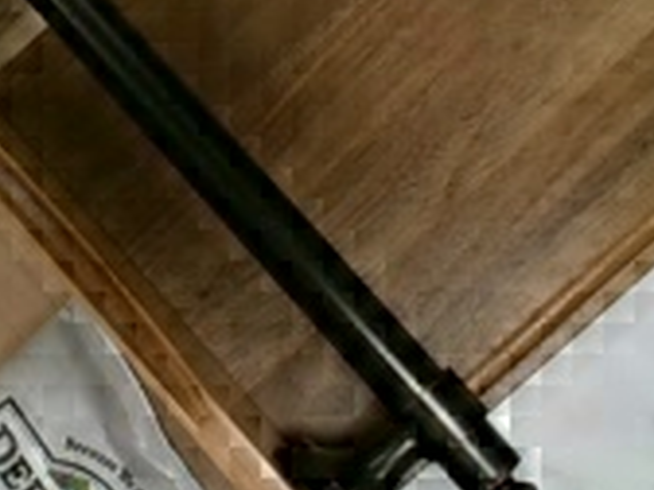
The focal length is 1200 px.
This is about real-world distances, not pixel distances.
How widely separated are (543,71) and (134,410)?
197 mm

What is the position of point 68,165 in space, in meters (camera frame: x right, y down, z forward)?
(-0.099, -0.031, 0.456)

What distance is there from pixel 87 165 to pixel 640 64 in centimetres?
21.2

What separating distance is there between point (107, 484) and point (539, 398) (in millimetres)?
163

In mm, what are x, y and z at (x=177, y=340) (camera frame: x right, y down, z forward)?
(-48, 31, 384)

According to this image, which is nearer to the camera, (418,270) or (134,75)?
(134,75)

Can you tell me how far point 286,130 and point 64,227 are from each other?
0.377 ft

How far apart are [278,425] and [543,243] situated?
120 mm

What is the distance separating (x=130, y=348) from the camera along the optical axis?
14.05 inches

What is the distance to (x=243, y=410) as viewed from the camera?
408 mm

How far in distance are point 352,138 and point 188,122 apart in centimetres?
8.9

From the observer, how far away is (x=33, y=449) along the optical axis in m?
0.407

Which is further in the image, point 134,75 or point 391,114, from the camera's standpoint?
point 391,114

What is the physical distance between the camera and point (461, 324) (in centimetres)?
45.0

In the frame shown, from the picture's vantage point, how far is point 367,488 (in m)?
0.366

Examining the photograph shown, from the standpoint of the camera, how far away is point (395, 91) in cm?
45.7

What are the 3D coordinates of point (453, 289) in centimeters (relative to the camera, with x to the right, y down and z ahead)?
(4.7, 1.7, 45.1)

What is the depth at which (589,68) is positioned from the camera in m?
0.456

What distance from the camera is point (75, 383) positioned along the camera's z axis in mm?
414

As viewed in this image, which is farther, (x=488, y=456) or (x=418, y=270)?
(x=418, y=270)

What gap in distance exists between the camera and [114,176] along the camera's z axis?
45.6 centimetres
